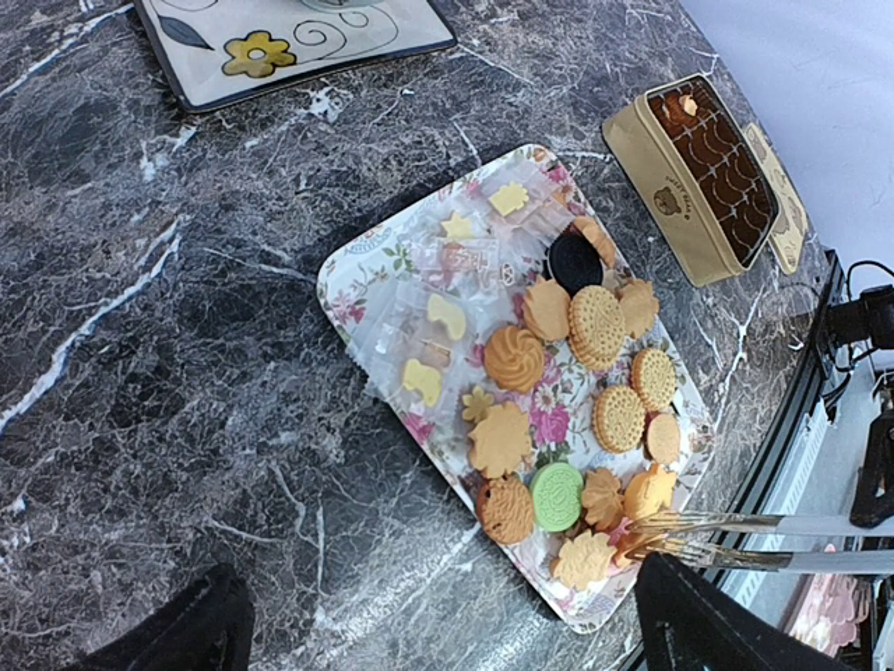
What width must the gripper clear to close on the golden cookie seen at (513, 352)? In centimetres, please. Looks like 4.0 cm.
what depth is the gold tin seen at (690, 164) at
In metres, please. 0.362 m or so.
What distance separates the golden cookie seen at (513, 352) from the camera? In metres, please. Looks like 0.279 m.
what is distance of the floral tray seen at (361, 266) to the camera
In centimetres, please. About 26.2 cm from the camera.
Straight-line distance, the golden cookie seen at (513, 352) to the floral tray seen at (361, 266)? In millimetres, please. About 101 mm, straight-line.
